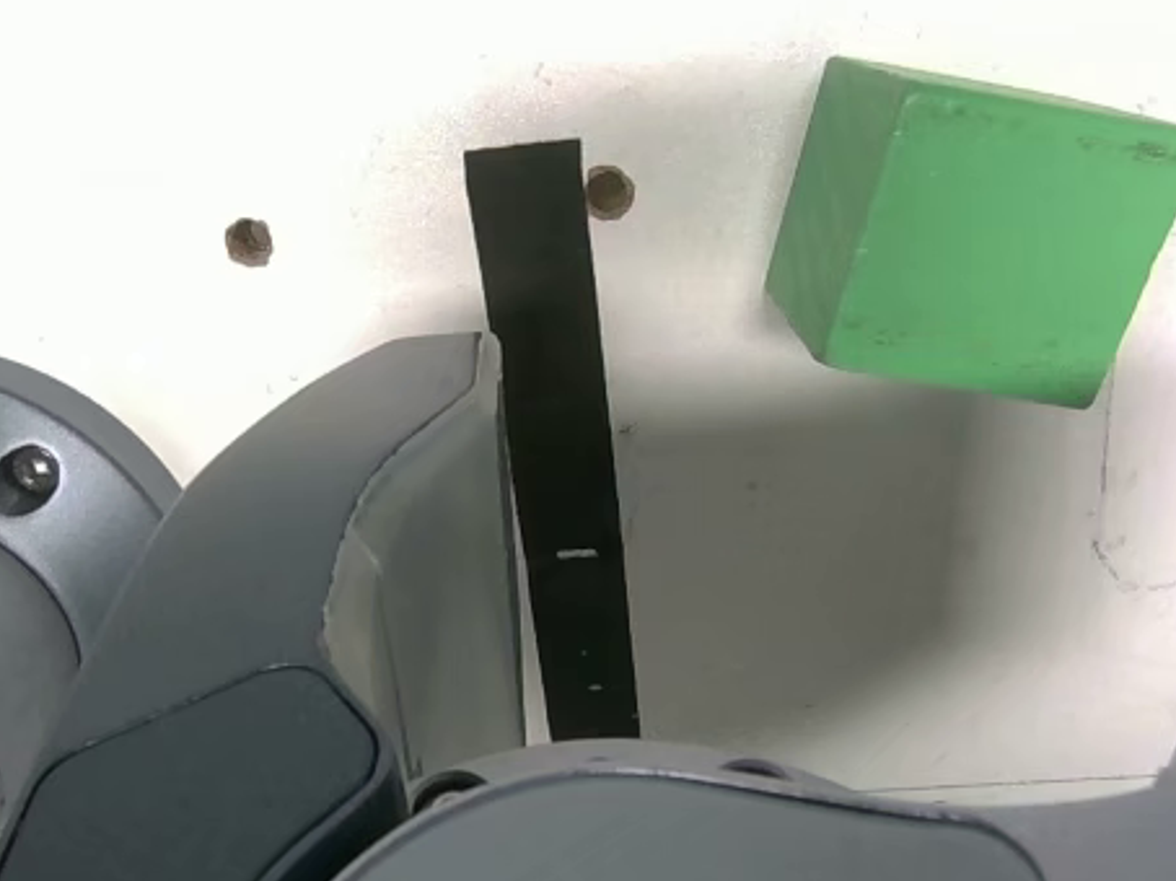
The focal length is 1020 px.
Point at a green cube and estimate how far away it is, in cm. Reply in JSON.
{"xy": [975, 229], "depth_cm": 13.4}
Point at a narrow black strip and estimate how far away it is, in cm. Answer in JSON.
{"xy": [527, 195], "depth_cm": 17.4}
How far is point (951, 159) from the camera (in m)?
0.130
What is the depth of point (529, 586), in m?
0.208
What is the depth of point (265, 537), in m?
0.087
